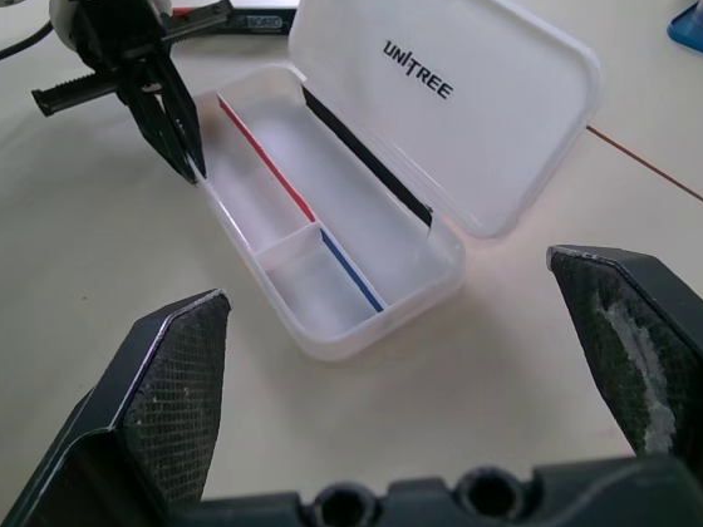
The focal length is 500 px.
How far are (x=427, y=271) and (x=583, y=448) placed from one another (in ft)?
0.322

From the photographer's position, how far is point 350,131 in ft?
0.920

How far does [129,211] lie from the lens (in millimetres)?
260

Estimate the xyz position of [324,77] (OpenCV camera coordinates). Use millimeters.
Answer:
(-16, -111, 295)

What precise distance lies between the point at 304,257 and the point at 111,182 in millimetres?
121

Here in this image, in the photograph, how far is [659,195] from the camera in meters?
0.272

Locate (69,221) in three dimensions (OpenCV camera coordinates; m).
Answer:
(-0.147, -0.022, 0.256)

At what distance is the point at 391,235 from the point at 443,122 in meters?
0.060

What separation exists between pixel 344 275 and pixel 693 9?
334mm

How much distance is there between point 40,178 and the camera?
0.275m

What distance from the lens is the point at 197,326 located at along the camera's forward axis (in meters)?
0.088

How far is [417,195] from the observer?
0.250 metres

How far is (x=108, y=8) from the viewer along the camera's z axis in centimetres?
25.1

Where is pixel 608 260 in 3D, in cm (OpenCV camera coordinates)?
(4.1, 0.0, 8.0)

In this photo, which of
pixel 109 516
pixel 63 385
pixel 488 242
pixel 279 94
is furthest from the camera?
pixel 279 94

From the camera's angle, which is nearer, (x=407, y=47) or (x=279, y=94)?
(x=407, y=47)

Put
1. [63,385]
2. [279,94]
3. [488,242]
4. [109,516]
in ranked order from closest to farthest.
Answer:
[109,516] < [63,385] < [488,242] < [279,94]

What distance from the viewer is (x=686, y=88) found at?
0.335 meters

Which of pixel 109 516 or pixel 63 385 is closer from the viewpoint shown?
pixel 109 516

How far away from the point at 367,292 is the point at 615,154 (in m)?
0.179

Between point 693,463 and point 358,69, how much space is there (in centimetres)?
25.5

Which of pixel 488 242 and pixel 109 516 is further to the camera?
pixel 488 242

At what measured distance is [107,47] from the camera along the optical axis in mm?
253
